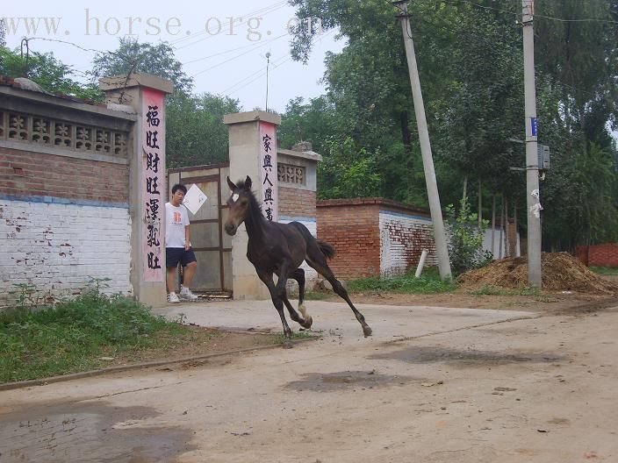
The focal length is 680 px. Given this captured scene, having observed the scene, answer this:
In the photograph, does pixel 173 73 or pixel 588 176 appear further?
pixel 173 73

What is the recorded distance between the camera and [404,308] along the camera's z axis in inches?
522

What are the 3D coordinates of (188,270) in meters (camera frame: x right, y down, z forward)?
(-2.27, 0.73, 12.73)

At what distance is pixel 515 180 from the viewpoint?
20766 millimetres

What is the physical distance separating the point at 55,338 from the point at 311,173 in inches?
352

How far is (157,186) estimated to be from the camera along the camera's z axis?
37.7ft

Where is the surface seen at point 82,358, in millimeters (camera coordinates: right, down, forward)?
(-2438, 1368, 7305)

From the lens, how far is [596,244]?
111ft

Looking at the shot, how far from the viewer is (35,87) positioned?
9469 millimetres

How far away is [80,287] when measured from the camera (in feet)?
33.0

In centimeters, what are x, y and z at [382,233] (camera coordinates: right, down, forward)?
(204, 6, 1886)

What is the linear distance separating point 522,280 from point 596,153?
1522 cm

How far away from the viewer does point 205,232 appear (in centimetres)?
1468

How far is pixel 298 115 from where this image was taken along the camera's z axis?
46.6m

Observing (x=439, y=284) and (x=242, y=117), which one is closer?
(x=242, y=117)

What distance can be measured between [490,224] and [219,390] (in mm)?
21345

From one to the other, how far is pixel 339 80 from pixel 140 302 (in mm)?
20813

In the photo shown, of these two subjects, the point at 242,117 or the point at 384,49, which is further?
the point at 384,49

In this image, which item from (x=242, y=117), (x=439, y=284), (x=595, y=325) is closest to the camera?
(x=595, y=325)

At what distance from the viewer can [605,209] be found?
30078mm

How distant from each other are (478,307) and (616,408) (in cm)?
893

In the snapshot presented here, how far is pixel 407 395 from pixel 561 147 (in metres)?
18.8

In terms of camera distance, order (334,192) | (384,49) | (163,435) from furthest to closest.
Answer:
(384,49) > (334,192) > (163,435)
